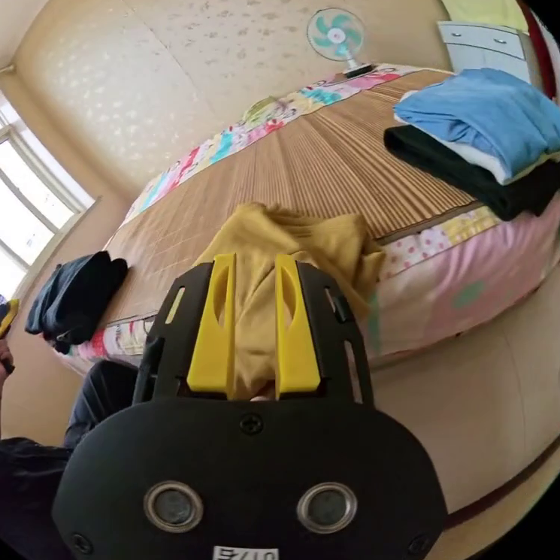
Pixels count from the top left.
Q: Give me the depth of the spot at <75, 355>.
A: Around 21.1in.
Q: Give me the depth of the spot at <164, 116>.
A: Around 49.9in.
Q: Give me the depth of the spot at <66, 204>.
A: Around 52.4in.
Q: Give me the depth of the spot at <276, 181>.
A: Around 20.7in.
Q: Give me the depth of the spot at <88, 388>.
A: Around 16.0in.
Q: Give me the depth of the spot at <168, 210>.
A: Around 33.2in.
